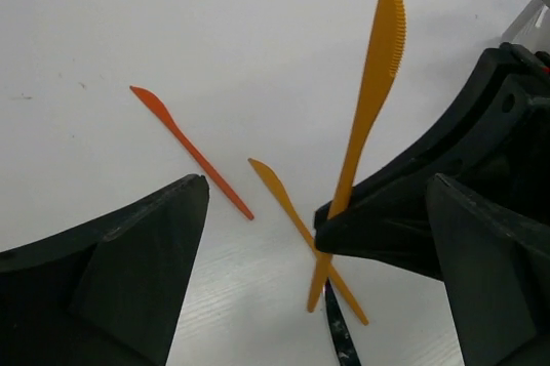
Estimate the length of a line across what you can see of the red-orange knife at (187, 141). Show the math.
True size: about 17.9 cm
Opposite edges: (138, 87), (253, 215)
Size in the image = sqrt((253 - 138)^2 + (215 - 87)^2) = 172 px
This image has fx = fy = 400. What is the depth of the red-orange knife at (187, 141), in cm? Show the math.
Distance from the camera = focal length * true size / size in the image = 400 * 17.9 / 172 = 41.6 cm
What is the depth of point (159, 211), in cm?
10.8
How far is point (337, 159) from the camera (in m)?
0.413
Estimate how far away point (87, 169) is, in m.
0.374
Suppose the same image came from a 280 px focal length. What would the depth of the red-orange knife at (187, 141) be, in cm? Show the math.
Distance from the camera = focal length * true size / size in the image = 280 * 17.9 / 172 = 29.1 cm
